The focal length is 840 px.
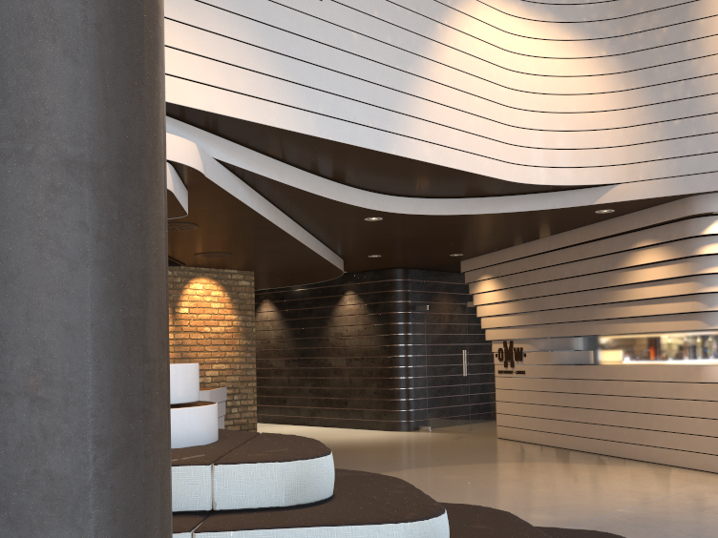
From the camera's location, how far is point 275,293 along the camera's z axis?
52.3ft

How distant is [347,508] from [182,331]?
339 inches

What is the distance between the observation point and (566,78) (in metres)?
8.51

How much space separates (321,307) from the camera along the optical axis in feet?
49.5

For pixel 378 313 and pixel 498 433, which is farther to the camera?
pixel 378 313

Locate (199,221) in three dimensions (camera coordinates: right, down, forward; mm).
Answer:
(-1466, -431, 7686)

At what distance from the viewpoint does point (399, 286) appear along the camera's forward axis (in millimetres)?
13989

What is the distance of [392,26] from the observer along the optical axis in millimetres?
7009

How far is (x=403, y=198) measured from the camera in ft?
28.4

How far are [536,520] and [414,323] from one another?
784 centimetres

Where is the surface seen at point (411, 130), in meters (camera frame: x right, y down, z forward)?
(0.43, -1.14, 7.08)

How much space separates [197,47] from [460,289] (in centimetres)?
858

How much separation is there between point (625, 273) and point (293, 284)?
6.57m

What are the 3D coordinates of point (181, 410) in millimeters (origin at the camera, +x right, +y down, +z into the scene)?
(-721, 577, 3366)

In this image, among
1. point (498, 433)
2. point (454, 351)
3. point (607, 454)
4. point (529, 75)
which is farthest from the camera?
point (454, 351)

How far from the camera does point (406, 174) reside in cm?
766

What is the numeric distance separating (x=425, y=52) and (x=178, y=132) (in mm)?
2589

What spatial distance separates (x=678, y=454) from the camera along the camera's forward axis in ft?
29.6

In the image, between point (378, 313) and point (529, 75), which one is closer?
point (529, 75)

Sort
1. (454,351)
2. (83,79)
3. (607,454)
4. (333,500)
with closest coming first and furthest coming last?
(83,79) → (333,500) → (607,454) → (454,351)

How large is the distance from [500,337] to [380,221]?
3.93m

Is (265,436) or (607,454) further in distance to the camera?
(607,454)

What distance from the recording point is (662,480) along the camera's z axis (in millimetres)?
8156
